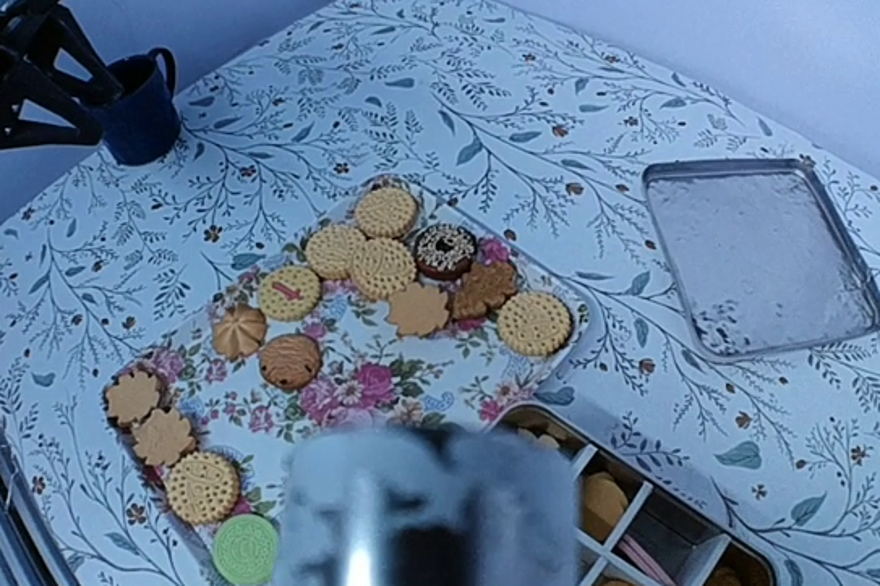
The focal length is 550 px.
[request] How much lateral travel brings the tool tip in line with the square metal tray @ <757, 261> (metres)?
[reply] 0.275 metres right.
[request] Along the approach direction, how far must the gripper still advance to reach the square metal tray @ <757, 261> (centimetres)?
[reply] 26.4 centimetres more.
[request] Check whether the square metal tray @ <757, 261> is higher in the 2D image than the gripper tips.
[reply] Yes.
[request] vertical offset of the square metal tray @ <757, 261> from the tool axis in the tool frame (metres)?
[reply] It's 0.085 metres down in the gripper's frame.
